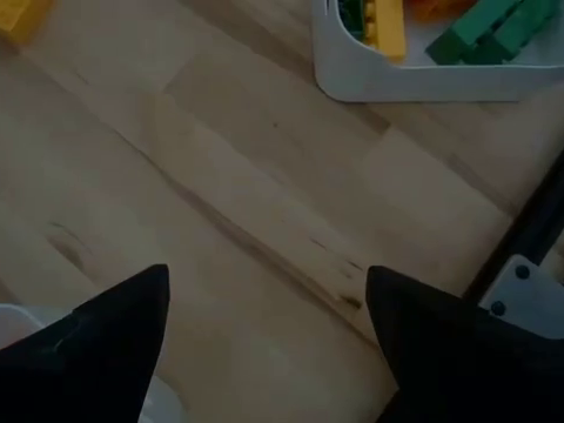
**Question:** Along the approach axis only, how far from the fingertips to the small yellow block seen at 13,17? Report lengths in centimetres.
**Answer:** 21.0 cm along the approach axis.

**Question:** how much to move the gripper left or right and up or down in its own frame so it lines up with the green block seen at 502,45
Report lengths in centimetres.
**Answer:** Move 17.5 cm to the right and 7.3 cm up.

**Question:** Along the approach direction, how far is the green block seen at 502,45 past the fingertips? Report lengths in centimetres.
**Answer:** 19.3 cm ahead.

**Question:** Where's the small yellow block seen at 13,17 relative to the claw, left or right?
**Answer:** Easy: left.

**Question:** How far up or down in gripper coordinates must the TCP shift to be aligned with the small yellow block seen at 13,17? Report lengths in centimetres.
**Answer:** Move 9.3 cm up.

